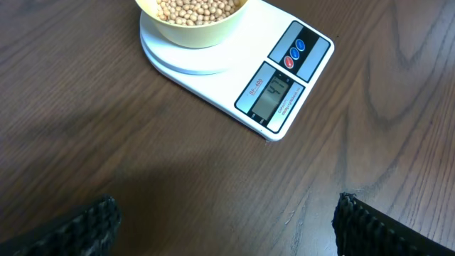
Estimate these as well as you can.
Side offset from my fingertips to the pale yellow-green bowl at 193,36?
=> 3 cm to the left to line up with the pale yellow-green bowl.
Does aligning the hand with the scale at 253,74 involve moving right? Return a boolean.
=> True
In the camera on the hand, the pale yellow-green bowl is how much up or down from the gripper center line?
=> Offset is 5 cm up.
distance gripper fingertips→the display at 274,93?
=> It measures 18 cm.
Ignoring left-right and up-down, how far ahead of the fingers along the approach axis is the pale yellow-green bowl?
=> Looks like 16 cm.
Let me know the depth of the scale.
=> It's roughly 25 cm from the lens.
